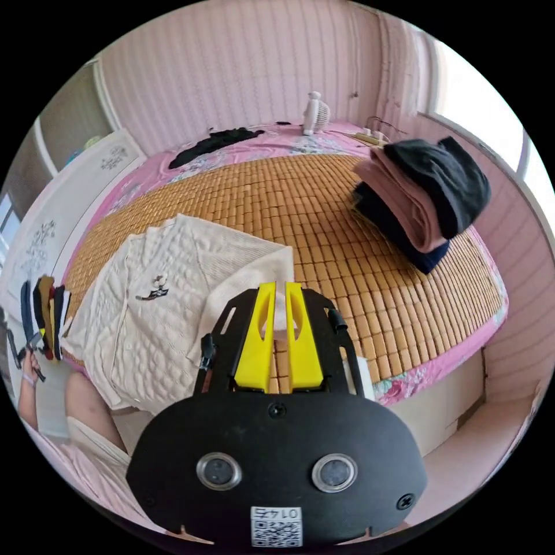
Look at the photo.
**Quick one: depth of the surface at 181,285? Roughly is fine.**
about 12 in

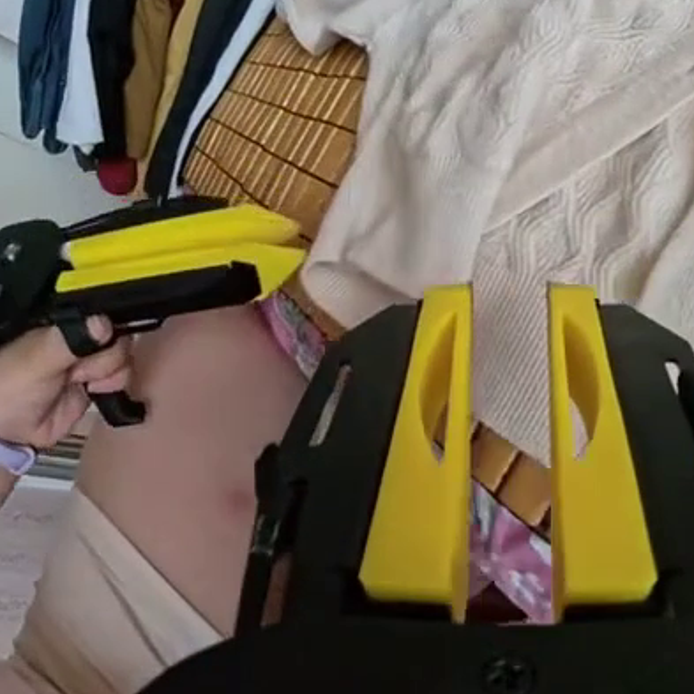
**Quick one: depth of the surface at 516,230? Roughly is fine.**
about 7 in

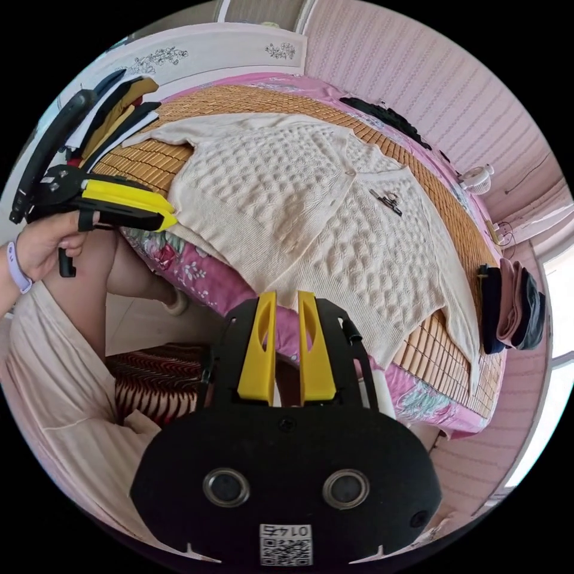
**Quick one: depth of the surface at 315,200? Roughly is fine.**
about 9 in

